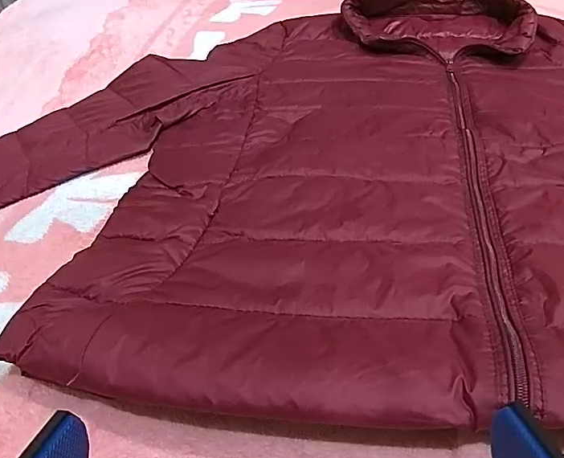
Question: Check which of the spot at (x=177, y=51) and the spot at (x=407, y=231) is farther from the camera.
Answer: The spot at (x=177, y=51).

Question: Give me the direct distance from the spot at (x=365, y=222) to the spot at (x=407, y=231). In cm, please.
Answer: 2.5 centimetres.

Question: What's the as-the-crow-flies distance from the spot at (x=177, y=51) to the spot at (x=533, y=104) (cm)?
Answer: 43.7 centimetres.

